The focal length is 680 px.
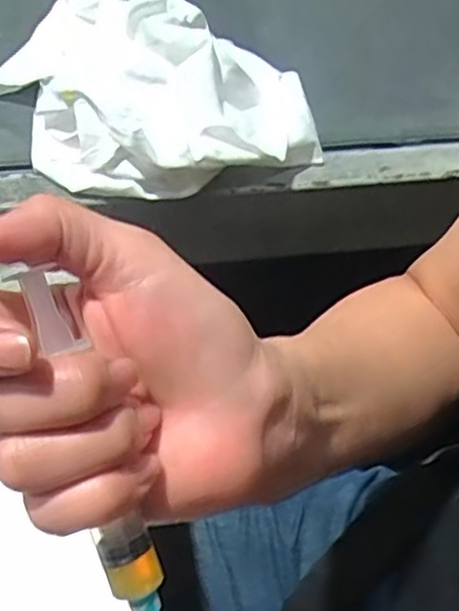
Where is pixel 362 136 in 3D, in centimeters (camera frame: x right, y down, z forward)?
(11.3, -14.3, 58.3)

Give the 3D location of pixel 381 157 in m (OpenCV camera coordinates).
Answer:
(0.124, -0.121, 0.561)

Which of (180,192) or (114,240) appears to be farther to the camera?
(180,192)

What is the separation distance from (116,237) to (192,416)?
0.059 m

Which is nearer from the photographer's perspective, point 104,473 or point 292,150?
point 104,473

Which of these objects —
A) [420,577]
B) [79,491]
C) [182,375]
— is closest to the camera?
[79,491]

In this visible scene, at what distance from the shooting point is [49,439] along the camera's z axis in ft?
0.575

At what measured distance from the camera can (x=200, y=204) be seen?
51.5 centimetres

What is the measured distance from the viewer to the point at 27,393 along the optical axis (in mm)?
170

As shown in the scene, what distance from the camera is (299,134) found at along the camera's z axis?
20.94 inches

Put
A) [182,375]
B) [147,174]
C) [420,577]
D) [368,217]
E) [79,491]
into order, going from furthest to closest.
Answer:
[368,217]
[147,174]
[420,577]
[182,375]
[79,491]

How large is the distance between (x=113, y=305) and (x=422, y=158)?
0.428 meters

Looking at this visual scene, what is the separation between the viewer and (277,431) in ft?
0.722

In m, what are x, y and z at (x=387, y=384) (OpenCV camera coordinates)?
(0.069, 0.035, 0.300)

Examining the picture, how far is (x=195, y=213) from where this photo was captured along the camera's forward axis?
20.31 inches

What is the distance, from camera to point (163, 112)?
0.495 metres

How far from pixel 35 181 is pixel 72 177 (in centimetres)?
3.9

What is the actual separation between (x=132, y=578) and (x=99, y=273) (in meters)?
0.091

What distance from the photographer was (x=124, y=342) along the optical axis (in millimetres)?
201

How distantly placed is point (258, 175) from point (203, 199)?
0.163 feet

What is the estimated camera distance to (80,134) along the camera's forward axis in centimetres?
50.8

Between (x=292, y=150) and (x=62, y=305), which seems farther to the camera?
(x=292, y=150)

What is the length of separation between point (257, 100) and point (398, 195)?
13.6 centimetres
